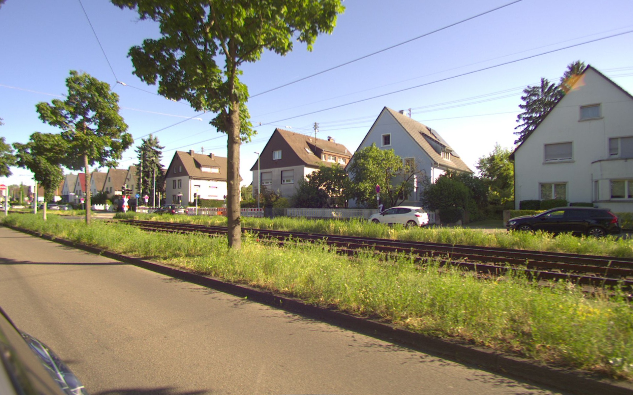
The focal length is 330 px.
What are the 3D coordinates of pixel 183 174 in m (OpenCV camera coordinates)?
(-23.32, -3.92, 60.07)

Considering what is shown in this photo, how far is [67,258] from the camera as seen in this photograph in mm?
9276

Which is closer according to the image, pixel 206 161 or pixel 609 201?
pixel 609 201

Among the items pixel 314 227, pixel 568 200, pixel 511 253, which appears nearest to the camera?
pixel 511 253

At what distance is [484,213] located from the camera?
3293 centimetres

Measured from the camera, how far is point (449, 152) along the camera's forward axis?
35.0 m

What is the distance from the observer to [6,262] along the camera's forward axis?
859 cm

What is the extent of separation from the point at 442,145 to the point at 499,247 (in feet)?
86.7

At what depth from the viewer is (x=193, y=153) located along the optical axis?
63.4 m

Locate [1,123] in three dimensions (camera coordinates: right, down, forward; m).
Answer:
(-30.71, -7.05, 32.59)

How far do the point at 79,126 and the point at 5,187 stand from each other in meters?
30.3

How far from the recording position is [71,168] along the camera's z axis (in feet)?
50.5

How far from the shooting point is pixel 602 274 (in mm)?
7321

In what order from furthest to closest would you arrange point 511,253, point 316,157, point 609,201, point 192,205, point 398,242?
point 192,205 → point 316,157 → point 609,201 → point 398,242 → point 511,253

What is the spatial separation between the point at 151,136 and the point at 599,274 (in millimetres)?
66493

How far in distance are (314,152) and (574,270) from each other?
37920 millimetres

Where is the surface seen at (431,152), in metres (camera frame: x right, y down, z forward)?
(11.64, -4.13, 31.93)

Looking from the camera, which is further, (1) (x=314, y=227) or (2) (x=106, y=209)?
(2) (x=106, y=209)

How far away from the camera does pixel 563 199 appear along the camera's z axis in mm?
22209

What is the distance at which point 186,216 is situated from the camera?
26608 millimetres

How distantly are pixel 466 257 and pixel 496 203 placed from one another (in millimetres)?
28937

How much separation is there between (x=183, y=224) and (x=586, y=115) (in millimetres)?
30329

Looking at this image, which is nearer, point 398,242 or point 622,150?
point 398,242
